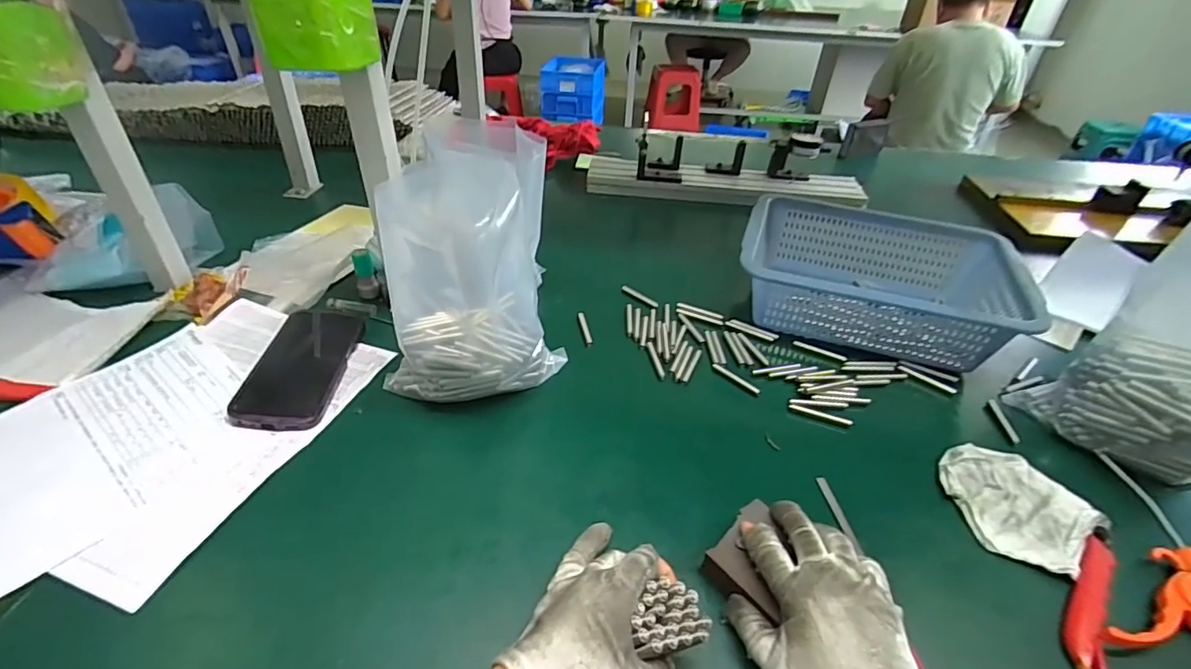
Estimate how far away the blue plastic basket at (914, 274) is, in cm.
64.8
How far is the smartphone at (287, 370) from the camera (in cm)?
53.7
